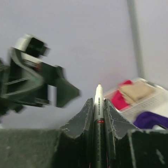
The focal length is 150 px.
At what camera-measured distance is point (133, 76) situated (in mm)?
1024

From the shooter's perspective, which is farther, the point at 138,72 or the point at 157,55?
the point at 138,72

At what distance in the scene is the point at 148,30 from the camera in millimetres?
827

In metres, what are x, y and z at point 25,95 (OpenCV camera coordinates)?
(-0.095, 0.019, 0.261)

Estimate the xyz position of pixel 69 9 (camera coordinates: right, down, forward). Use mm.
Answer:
(-70, -360, 742)

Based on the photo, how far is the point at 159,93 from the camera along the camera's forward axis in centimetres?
75.7

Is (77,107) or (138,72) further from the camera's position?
(138,72)

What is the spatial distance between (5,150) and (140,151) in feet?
0.094

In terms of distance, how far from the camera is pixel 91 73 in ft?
2.924

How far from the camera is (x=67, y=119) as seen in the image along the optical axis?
0.913 m

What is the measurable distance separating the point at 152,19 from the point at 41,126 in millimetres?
841

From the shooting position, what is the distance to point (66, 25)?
761 millimetres

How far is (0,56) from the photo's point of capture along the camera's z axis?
2.284ft

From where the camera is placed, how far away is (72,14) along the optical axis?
755mm

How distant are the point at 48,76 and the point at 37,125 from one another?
1.941ft

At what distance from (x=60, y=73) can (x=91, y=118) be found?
26.2 cm

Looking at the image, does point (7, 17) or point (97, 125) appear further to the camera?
point (7, 17)
